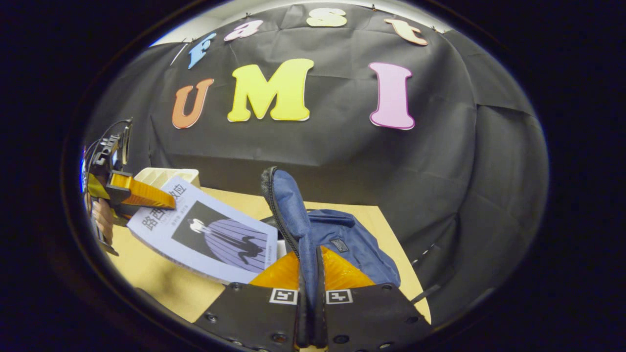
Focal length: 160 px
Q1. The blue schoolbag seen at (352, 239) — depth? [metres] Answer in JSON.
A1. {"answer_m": 0.388}

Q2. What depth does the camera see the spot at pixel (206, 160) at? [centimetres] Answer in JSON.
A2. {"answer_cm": 64.6}

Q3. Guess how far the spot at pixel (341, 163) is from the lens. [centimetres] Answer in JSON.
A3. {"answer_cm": 56.1}

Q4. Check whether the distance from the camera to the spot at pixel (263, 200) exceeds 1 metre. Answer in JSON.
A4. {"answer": false}

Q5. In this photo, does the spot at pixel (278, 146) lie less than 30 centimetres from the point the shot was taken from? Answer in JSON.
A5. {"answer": false}

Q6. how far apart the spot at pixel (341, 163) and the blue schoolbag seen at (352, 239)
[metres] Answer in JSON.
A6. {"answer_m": 0.307}

